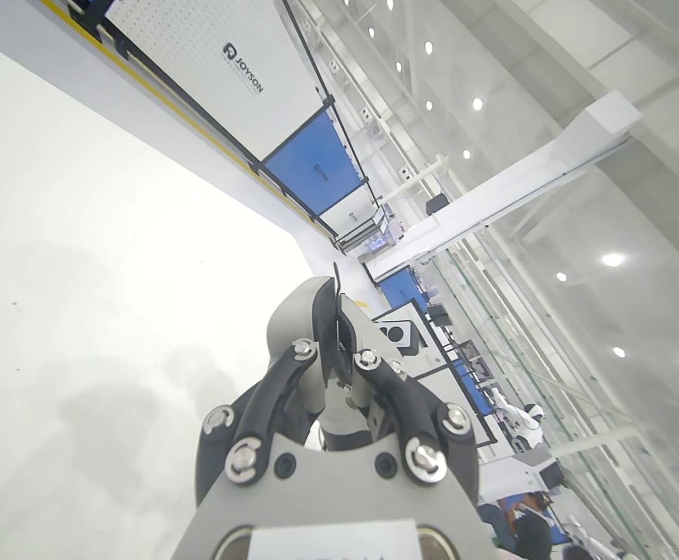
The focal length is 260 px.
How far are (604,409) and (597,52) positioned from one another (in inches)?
186.00

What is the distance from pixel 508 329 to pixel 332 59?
6.261 m

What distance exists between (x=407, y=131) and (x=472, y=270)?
3111mm

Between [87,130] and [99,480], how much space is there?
1.312ft

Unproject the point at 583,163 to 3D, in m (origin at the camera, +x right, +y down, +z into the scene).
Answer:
(2.632, -1.419, 2.471)

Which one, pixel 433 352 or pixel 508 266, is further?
pixel 508 266

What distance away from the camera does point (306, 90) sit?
2.086 meters

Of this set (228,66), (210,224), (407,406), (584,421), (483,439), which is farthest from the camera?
(584,421)

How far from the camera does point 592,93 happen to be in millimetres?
2415

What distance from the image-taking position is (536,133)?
309.9 cm

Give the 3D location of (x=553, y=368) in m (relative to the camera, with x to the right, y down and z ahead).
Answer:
(3.961, 1.314, 4.305)

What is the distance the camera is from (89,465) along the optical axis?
162 millimetres

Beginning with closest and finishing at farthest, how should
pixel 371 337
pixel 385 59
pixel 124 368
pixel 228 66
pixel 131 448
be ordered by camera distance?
pixel 371 337, pixel 131 448, pixel 124 368, pixel 228 66, pixel 385 59

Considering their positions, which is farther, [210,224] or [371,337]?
[210,224]

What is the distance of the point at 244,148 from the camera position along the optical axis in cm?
231.5

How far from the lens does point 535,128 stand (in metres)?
3.078

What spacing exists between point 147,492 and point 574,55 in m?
4.432

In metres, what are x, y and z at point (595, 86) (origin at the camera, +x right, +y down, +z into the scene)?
(2.729, -2.224, 2.367)

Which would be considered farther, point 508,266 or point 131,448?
point 508,266

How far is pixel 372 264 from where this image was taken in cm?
426.5

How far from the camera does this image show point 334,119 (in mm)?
2360

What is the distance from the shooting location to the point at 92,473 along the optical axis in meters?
0.161

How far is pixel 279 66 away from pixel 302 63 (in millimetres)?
193
